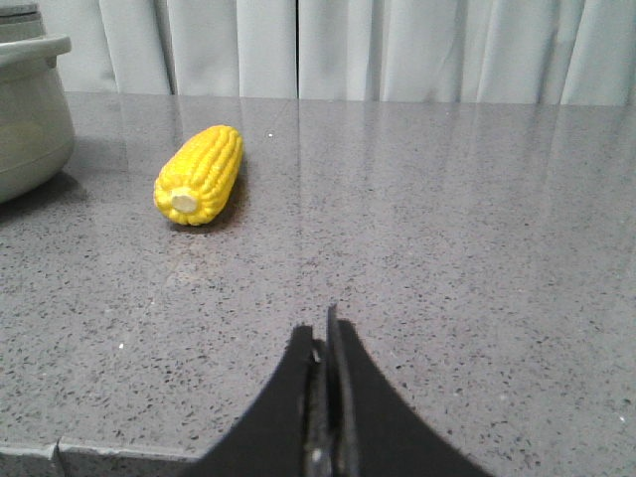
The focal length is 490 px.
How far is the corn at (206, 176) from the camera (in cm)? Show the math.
Physical size ~ 4.6 cm
Edge pixels: (172, 159), (230, 188)
Size in pixels = sqrt((230 - 172)**2 + (188 - 159)**2) = 65 px
Distance from the camera = focal length * physical size / size in pixels = 490 * 4.6 / 65 = 34.7 cm
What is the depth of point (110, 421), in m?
0.201
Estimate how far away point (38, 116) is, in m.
0.372
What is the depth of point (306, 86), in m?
0.746
